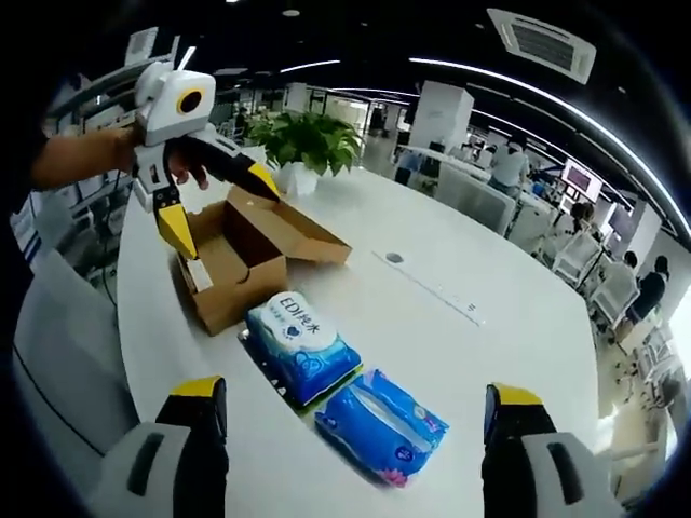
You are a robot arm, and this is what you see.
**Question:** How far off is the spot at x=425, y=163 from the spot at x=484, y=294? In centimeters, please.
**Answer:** My estimate is 432.5cm.

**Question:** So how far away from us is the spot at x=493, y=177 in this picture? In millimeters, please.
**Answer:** I'd estimate 2066mm.

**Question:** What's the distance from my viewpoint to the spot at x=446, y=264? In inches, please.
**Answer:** The camera is 22.0in from the spot at x=446, y=264.

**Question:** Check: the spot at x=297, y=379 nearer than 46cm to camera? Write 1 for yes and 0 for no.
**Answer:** 1

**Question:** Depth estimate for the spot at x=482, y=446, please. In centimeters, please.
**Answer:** I'd estimate 22.3cm.

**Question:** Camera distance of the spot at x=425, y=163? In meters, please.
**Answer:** Estimated at 3.977m.

